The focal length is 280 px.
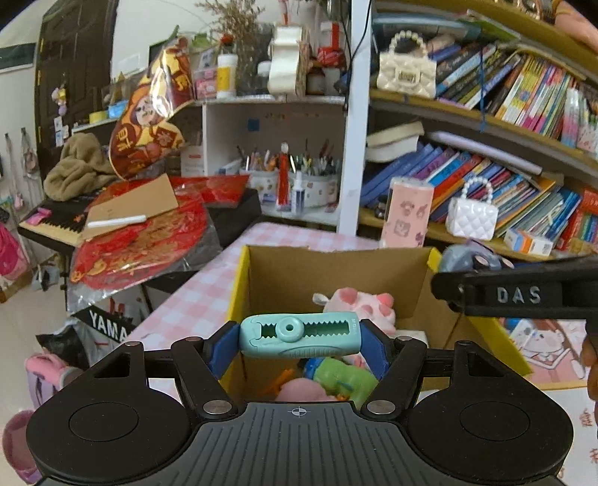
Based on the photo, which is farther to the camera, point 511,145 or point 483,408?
point 511,145

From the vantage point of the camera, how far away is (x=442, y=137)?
0.510 metres

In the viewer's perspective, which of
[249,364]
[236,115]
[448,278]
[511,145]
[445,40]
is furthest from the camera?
[236,115]

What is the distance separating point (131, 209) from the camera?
587mm

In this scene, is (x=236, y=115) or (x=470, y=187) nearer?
(x=470, y=187)

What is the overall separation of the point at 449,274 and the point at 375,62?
20.72 inches

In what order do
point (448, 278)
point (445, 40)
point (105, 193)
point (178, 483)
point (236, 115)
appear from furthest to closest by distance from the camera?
point (236, 115)
point (105, 193)
point (445, 40)
point (448, 278)
point (178, 483)

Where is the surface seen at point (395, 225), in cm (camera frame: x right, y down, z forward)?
(16.8, -5.7, 47.7)

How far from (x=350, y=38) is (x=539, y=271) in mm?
572

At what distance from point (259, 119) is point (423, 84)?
1.904ft

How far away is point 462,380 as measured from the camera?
6.5cm

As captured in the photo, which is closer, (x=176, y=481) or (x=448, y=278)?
(x=176, y=481)

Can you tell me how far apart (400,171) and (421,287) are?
364mm

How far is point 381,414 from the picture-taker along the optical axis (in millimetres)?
57

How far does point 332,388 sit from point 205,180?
62.4 cm

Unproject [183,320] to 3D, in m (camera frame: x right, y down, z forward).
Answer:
(-0.163, 0.088, 0.357)

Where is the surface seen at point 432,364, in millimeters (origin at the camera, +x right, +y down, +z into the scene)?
(46, 38, 85)

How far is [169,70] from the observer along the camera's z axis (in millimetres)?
586

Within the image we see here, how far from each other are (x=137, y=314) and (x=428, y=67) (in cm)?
135.4

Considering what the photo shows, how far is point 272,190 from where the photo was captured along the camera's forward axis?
778 mm

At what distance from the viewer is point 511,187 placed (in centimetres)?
52.5

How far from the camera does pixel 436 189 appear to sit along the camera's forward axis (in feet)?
1.954

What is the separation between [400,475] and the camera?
3.8cm
